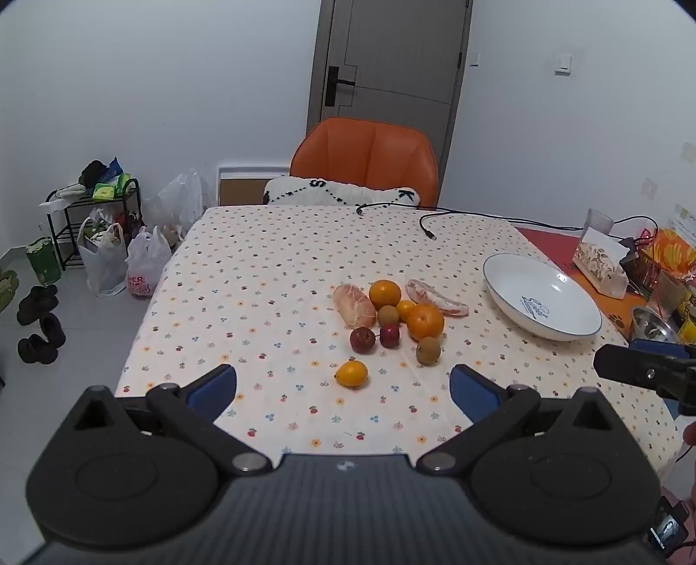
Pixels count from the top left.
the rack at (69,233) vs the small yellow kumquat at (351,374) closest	The small yellow kumquat
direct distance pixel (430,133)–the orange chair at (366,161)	1.00 m
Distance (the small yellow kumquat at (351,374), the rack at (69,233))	2.17 m
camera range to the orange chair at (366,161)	1.01 m
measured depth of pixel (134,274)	1.34 m
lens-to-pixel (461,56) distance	1.46 m
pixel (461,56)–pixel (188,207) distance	1.77 m
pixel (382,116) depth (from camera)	1.64 m
